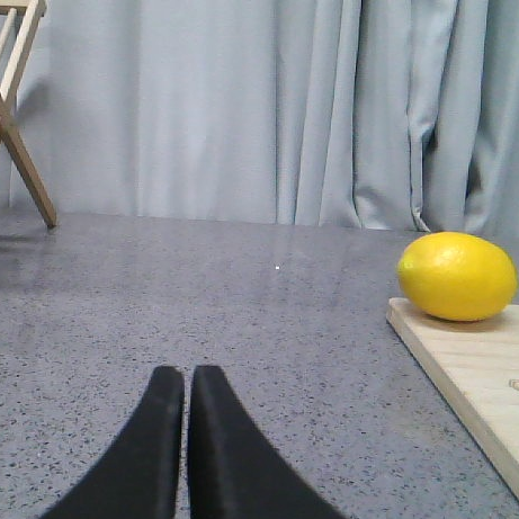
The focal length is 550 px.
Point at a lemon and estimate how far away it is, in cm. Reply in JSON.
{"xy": [454, 275], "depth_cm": 37.9}
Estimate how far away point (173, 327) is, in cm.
42.3
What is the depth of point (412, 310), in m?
0.430
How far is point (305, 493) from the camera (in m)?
0.067
